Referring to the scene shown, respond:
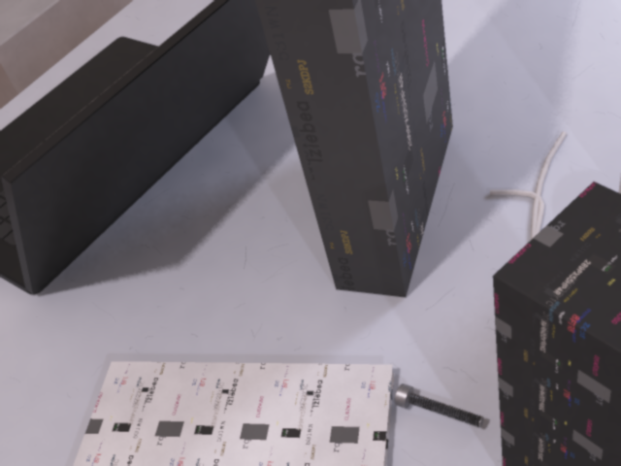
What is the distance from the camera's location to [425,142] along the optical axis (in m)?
0.60

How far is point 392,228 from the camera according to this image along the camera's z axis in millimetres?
529

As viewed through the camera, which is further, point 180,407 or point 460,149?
point 460,149

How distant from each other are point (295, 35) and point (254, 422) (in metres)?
0.25

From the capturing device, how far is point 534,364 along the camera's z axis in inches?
14.17

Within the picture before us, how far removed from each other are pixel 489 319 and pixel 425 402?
8.5cm

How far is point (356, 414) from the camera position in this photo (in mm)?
512

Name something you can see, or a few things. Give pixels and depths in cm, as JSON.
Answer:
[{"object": "laptop", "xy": [117, 135], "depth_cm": 57.8}]

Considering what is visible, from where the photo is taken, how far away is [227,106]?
76.8 centimetres

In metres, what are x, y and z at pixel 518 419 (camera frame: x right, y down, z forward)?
(0.109, 0.098, 0.409)

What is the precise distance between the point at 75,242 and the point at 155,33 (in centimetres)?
36.2

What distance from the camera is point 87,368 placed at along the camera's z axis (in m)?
0.60

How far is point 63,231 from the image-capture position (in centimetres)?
61.7

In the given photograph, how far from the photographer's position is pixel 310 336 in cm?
57.6

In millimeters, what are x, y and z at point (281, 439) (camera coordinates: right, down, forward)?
(-19, 134, 510)

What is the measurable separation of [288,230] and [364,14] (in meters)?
0.26

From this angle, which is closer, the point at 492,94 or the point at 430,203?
the point at 430,203

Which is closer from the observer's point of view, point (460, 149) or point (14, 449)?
point (14, 449)
